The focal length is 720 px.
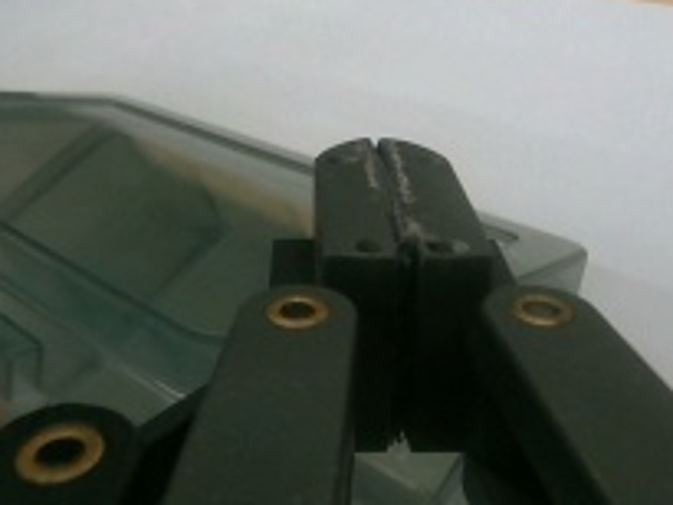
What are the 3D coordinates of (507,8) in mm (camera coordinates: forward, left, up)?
(346, -84, 120)

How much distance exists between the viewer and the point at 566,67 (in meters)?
0.305

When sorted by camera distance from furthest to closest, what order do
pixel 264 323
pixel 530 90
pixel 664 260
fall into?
pixel 530 90 > pixel 664 260 > pixel 264 323

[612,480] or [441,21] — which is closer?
[612,480]

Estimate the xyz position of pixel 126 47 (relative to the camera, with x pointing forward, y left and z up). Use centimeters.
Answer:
(40.8, 12.2, 12.0)

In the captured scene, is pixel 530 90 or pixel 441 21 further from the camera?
pixel 441 21

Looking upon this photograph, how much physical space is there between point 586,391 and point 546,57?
279mm

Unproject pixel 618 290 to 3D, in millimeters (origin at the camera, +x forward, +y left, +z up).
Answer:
(227, -89, -12)

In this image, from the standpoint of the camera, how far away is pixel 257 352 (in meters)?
0.067

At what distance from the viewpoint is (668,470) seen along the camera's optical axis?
52 mm

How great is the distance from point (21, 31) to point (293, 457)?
477 mm

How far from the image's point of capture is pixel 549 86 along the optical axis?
0.982ft

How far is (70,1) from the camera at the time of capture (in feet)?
1.536

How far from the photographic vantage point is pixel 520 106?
295mm

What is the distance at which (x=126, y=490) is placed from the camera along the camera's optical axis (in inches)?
2.06

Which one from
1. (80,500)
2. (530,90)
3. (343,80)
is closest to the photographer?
(80,500)

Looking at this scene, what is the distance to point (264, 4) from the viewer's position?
15.88 inches

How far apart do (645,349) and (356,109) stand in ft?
0.537

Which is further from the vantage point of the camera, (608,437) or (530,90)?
(530,90)

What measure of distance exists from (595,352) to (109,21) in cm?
43.2

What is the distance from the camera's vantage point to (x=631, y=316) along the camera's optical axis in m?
0.220

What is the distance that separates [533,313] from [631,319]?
0.535 ft

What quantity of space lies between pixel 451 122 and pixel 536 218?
0.066 m
